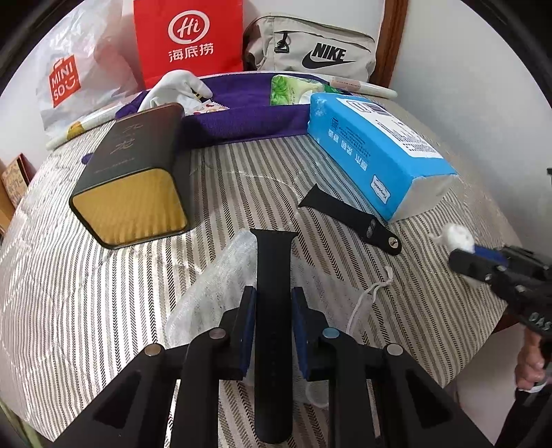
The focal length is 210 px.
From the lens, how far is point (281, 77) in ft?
0.765

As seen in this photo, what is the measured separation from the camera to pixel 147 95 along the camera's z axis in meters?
0.179

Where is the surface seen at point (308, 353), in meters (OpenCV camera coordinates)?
(0.013, 0.043, 0.071)

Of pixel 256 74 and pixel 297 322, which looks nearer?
pixel 297 322

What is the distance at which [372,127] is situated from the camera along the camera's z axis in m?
0.150

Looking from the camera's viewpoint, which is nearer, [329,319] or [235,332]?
[235,332]

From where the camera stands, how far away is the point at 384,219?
0.165 m

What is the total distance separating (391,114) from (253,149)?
0.165 m

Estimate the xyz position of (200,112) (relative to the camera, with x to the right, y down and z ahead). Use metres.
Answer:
(-0.091, -0.160, 0.223)

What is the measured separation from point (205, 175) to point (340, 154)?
0.438 feet

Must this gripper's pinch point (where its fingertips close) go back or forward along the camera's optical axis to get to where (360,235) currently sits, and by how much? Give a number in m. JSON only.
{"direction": "forward", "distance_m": 0.027}

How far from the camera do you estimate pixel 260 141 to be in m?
0.225

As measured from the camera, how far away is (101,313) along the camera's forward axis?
10.7cm

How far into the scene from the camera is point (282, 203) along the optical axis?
0.170 metres

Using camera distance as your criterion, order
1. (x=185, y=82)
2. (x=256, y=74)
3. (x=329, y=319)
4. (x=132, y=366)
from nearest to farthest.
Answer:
(x=132, y=366) → (x=329, y=319) → (x=185, y=82) → (x=256, y=74)

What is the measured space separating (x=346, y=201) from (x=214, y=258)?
0.120 m

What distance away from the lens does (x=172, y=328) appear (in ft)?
0.363

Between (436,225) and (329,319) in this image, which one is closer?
(329,319)

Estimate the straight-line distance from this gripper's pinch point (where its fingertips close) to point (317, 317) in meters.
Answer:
0.045

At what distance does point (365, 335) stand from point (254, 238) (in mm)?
99

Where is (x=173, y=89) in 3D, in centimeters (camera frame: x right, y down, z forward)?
(-12.6, -19.1, 19.7)

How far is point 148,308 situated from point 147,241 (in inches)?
2.09

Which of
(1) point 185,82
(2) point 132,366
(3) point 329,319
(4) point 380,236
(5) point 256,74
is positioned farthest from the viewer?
(5) point 256,74

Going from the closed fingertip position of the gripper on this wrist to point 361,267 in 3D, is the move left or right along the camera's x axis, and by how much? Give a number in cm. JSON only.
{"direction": "right", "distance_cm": 6.4}

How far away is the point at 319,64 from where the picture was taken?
353 millimetres

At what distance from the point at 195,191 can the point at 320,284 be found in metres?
0.128

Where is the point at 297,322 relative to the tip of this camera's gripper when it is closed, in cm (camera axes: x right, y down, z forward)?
(1.2, 0.4, -3.7)
